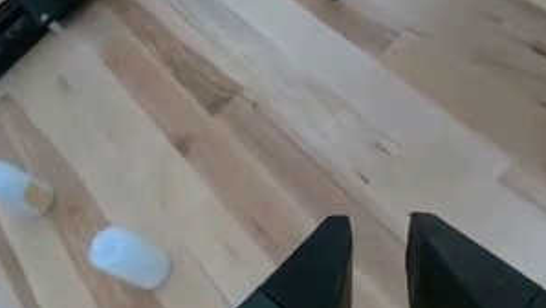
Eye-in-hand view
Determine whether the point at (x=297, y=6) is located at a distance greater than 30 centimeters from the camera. yes
